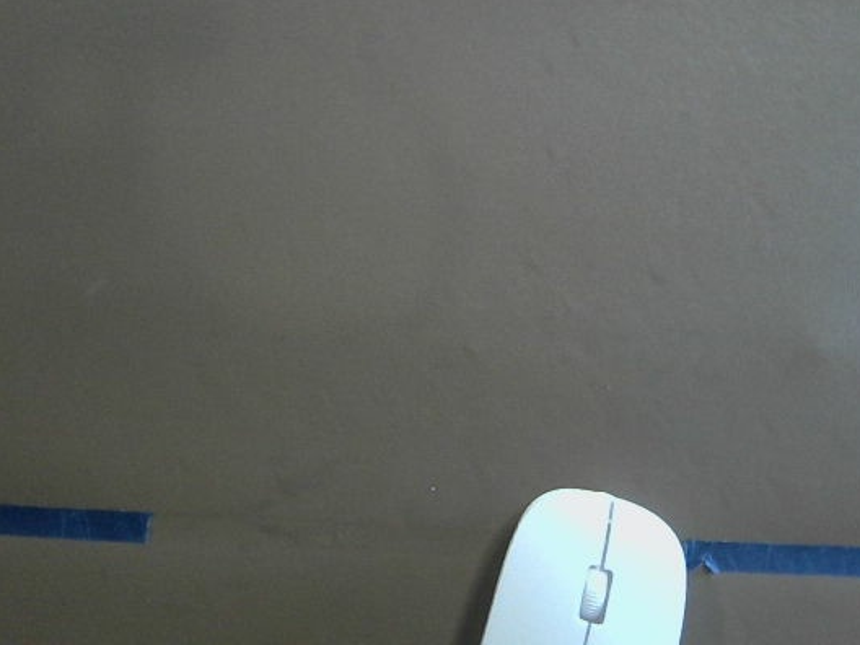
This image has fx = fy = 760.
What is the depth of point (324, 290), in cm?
25.0
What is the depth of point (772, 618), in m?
0.245
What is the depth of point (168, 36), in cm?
25.5
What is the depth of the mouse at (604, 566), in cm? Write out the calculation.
True size ≈ 5.5 cm
Edge pixels: (502, 566), (684, 566)
Size in the image = 684 − 502 = 182 px
Distance from the camera = focal length × true size / size in the image = 760 × 5.5 / 182 = 23.0 cm
